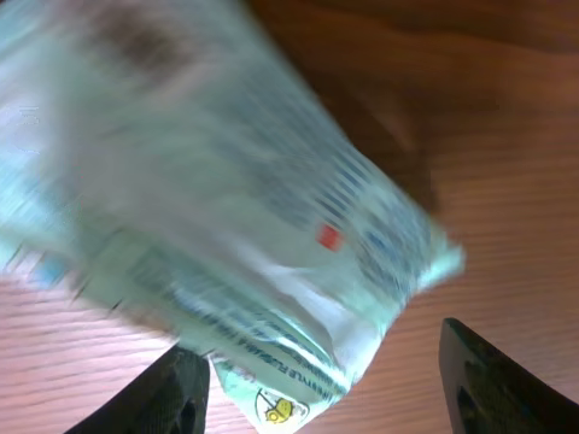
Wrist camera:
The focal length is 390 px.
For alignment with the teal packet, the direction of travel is left.
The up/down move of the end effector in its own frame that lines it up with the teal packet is 4 centimetres up.
